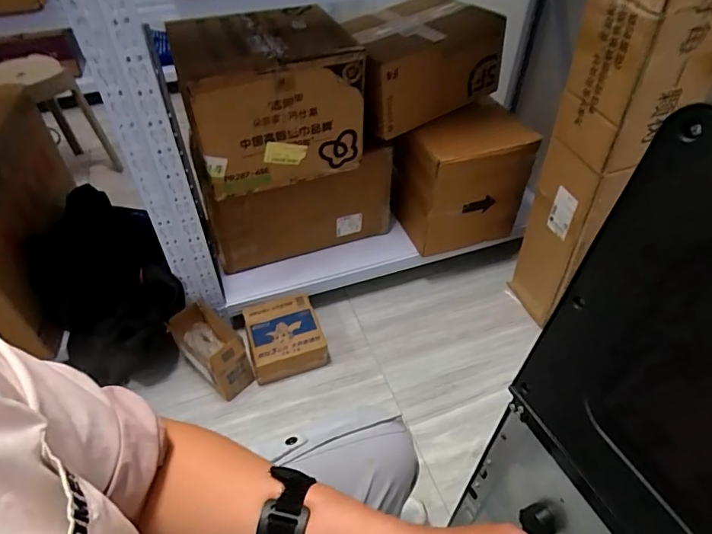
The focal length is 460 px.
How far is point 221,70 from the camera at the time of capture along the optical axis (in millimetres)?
999

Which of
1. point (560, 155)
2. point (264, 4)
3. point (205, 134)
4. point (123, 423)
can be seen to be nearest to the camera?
point (123, 423)

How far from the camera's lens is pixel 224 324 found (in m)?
1.283

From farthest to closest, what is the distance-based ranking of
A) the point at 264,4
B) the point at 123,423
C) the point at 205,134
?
the point at 205,134, the point at 264,4, the point at 123,423

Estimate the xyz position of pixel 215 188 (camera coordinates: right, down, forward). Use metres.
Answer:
(-0.334, -0.186, 1.096)

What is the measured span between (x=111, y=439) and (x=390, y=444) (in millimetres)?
378

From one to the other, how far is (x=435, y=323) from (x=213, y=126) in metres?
0.855

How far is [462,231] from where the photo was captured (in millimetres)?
1425

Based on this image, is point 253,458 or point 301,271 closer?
point 253,458

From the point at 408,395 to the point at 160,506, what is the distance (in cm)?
98.6

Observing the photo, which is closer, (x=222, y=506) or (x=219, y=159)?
(x=222, y=506)

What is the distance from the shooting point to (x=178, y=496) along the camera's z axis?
353 mm

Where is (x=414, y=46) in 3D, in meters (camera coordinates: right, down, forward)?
(0.145, -0.549, 1.152)

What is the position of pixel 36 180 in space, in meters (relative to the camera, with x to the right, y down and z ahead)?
(-0.895, -0.243, 1.293)

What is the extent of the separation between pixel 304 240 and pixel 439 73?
62.5cm

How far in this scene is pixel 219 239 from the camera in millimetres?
1339

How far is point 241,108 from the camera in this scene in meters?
1.023

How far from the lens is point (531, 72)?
166.4 centimetres

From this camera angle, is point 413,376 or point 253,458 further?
point 413,376

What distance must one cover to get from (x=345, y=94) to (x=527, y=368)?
0.845 metres

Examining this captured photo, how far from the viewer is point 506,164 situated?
1266 mm

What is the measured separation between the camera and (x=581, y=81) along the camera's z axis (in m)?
1.016

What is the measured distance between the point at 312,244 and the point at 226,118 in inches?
20.84
